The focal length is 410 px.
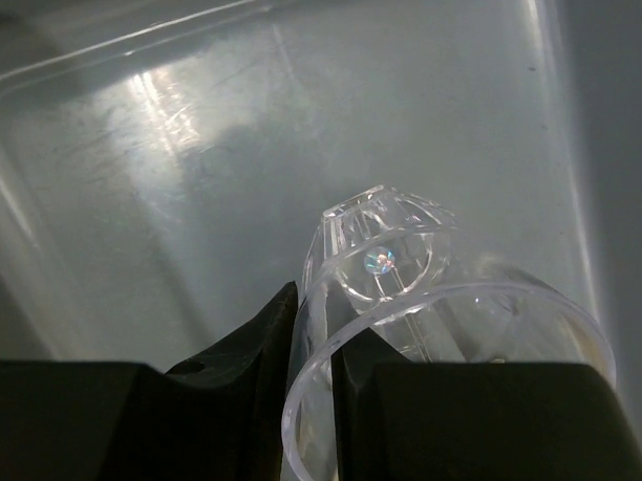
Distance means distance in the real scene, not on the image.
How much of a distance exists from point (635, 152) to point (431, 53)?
0.405 ft

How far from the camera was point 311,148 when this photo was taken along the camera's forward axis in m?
0.223

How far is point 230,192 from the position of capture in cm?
21.7

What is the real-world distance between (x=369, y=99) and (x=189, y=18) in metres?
0.098

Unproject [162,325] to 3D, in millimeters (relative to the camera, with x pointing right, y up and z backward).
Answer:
(-85, -46, -222)

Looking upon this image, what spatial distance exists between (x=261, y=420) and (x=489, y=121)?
0.230 m

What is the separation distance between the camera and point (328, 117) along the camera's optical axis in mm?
222

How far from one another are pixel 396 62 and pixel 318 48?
0.145 ft

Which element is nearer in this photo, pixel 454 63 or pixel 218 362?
pixel 218 362

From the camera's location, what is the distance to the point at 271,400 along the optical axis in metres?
0.086

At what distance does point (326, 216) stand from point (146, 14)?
129 mm

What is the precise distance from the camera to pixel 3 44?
17.0 centimetres

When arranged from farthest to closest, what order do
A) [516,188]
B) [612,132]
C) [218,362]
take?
[516,188] → [612,132] → [218,362]

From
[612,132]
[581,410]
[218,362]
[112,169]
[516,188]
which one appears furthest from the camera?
[516,188]

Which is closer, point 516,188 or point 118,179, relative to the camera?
point 118,179

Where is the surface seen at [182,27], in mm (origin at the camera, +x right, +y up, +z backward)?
(-66, 101, -194)

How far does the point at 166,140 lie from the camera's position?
0.204 metres

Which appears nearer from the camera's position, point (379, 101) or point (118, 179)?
point (118, 179)

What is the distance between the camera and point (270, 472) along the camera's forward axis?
0.280 ft

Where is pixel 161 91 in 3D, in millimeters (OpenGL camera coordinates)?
(-77, 72, -199)

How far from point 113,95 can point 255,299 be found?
0.124 metres

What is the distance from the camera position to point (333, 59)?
21.6 centimetres

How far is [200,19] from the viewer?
0.639 ft
